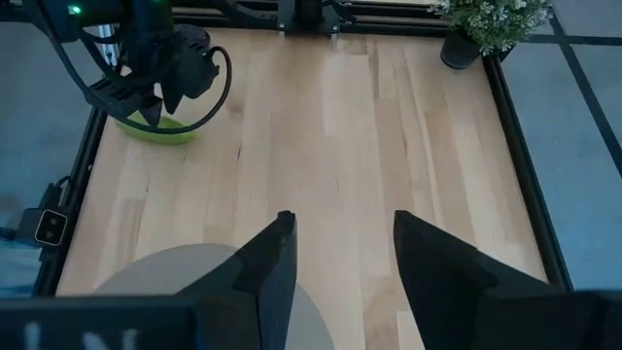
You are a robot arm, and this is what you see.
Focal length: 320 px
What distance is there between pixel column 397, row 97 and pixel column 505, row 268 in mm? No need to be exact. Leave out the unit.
571

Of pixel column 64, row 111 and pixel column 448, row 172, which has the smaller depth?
pixel column 448, row 172

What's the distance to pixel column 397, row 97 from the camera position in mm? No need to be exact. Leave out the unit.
598

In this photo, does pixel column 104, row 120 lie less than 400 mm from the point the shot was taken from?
no

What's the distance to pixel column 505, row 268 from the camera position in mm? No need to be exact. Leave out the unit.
66

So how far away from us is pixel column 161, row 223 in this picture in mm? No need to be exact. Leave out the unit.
472

